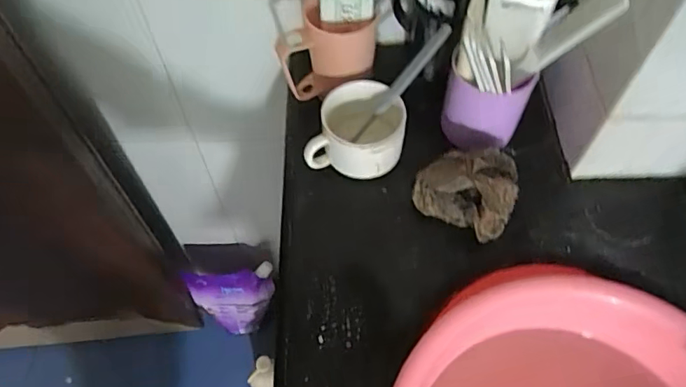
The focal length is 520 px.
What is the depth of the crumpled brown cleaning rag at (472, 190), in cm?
53.2
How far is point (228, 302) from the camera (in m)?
1.13
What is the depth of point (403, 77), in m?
0.54
